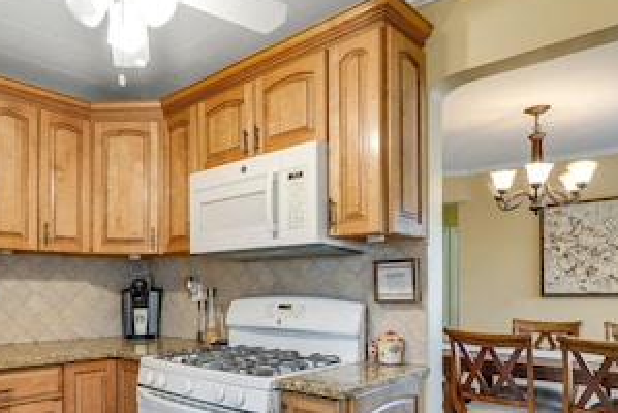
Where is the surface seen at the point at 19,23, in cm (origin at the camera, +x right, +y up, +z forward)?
(-134, 83, 227)

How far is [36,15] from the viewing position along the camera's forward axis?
87.1 inches

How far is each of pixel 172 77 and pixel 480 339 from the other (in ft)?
8.03

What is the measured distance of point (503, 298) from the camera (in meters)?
5.52

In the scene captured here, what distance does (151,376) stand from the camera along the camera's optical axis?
2090 mm

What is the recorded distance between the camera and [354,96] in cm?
215

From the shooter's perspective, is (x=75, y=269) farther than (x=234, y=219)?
Yes

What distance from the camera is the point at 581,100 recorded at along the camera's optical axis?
12.8 feet

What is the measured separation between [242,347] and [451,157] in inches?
136

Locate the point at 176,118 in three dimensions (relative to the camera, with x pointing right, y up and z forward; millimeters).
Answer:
(-746, 467, 2804)

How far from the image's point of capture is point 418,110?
7.58 feet

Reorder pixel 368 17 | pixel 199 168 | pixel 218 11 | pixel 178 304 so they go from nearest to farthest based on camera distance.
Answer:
pixel 218 11
pixel 368 17
pixel 199 168
pixel 178 304

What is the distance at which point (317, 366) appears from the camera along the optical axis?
2.11 metres

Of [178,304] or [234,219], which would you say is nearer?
[234,219]

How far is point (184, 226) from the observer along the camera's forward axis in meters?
2.68

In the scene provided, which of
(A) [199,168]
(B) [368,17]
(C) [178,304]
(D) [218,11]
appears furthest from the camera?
(C) [178,304]

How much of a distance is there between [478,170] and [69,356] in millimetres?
4718

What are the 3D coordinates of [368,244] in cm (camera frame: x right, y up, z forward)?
(24, -19, 239)

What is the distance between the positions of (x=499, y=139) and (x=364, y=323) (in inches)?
116

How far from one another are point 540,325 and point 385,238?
293 cm

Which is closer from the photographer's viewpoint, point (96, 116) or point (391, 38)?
point (391, 38)

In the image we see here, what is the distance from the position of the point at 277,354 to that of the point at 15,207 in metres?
1.52

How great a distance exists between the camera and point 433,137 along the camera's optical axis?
236cm
